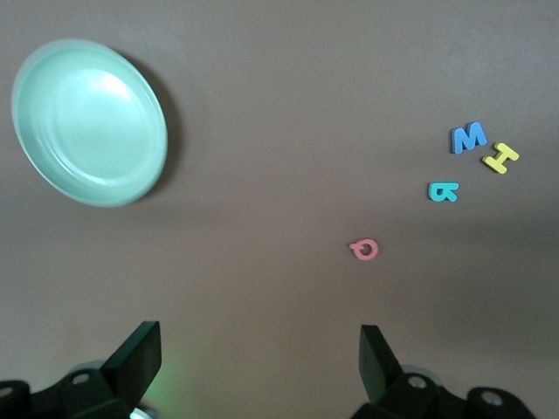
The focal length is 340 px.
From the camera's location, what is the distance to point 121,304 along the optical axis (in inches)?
21.25

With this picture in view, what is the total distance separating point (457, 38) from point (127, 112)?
40.9cm

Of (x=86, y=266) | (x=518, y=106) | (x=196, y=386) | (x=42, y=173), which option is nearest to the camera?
(x=518, y=106)

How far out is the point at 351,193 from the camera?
1.486ft

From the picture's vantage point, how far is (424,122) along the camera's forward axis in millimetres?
417

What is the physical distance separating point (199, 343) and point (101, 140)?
0.344 metres

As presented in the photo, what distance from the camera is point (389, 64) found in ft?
1.304

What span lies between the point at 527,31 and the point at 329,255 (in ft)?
1.157

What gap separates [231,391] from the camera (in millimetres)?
584

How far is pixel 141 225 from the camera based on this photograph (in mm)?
490

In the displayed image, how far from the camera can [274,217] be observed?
1.548 feet

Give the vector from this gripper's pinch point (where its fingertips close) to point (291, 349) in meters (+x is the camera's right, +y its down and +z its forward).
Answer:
(0.025, 0.158, 0.381)

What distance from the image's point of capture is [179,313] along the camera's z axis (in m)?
0.538

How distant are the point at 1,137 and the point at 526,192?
707 mm

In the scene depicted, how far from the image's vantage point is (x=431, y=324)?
1.677 feet

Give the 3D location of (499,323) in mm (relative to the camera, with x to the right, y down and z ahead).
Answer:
(325, 165, 502)

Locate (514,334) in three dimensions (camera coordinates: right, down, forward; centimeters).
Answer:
(35.1, 18.4, 50.6)

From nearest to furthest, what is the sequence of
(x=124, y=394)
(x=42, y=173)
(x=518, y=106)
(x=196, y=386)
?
1. (x=124, y=394)
2. (x=518, y=106)
3. (x=42, y=173)
4. (x=196, y=386)

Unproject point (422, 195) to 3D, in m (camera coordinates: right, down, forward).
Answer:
(0.185, -0.024, 0.447)

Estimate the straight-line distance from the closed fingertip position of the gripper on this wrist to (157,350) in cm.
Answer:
4.7

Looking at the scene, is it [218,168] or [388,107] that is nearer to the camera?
[388,107]

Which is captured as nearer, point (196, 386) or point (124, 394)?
point (124, 394)

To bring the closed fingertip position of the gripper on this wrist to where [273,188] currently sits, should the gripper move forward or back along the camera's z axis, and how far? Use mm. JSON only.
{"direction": "forward", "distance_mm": 294}

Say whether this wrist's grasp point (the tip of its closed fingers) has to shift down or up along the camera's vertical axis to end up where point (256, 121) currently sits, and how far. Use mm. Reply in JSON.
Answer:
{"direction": "up", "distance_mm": 178}

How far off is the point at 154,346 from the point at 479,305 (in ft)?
1.634

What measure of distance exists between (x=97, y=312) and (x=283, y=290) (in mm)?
309
